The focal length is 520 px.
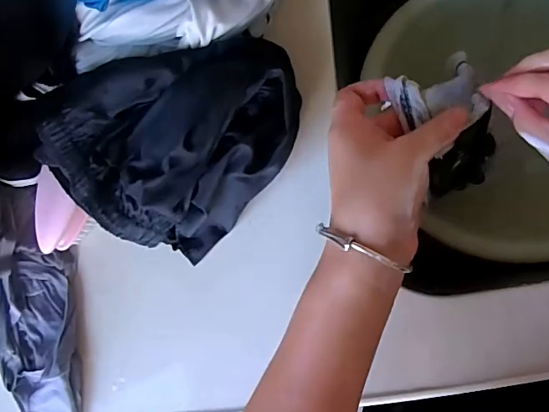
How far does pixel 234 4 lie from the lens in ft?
1.209

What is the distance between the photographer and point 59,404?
1.446ft

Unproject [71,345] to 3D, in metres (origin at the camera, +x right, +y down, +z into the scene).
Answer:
(-0.203, 0.121, 0.458)

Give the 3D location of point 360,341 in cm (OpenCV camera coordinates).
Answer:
(4.8, 7.7, 28.1)

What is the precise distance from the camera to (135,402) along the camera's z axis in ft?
1.467

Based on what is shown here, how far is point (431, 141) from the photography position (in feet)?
0.937

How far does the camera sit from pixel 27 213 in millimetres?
461

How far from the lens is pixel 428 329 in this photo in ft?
1.250

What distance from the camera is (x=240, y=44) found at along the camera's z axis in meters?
0.386

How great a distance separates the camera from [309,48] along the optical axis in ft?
1.402

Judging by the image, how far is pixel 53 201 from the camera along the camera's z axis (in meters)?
0.429
